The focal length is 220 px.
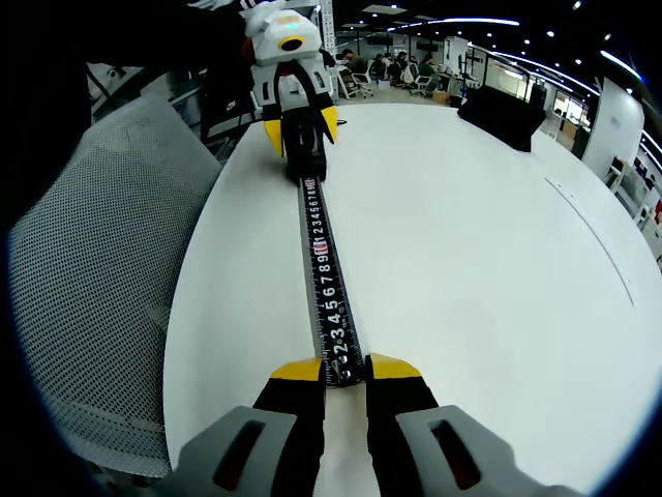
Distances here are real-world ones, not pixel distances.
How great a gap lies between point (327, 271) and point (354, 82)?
448.4 centimetres

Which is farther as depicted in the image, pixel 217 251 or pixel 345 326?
pixel 217 251

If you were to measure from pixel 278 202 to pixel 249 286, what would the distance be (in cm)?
10.8

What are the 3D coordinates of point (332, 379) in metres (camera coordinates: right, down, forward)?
(-0.003, 0.069, 0.107)

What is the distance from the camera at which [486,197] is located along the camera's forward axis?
0.223m

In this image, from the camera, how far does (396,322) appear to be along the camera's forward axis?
14.1cm

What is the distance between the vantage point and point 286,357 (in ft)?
0.429

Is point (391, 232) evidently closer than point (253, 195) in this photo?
Yes

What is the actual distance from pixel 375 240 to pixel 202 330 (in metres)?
0.166

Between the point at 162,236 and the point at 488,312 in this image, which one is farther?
the point at 162,236

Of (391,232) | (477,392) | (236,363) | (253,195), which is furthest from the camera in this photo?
(253,195)

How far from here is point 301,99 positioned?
2.953ft

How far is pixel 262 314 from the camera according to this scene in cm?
15.2

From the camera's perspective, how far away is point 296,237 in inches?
7.80

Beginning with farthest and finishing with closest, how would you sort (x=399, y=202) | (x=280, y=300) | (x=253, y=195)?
1. (x=253, y=195)
2. (x=399, y=202)
3. (x=280, y=300)

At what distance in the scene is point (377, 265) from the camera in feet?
0.566

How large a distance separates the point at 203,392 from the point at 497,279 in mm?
249

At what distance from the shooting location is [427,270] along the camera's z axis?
166 millimetres

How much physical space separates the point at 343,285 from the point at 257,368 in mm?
84

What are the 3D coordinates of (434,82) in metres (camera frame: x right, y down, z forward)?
(2.052, -3.649, 3.260)

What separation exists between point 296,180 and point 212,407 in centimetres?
24.7

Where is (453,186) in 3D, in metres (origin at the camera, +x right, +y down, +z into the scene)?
(0.143, -0.083, 0.237)

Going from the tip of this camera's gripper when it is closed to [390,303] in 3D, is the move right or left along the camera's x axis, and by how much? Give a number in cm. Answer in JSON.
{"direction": "right", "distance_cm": 3.3}

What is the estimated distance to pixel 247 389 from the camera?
116mm

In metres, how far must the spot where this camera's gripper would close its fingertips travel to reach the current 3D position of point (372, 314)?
0.035

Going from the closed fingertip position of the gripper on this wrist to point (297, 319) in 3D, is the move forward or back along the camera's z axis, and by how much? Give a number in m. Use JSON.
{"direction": "forward", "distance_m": 0.023}

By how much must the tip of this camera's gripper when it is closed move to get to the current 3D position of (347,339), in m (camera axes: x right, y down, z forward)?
(0.001, -0.012, -0.002)
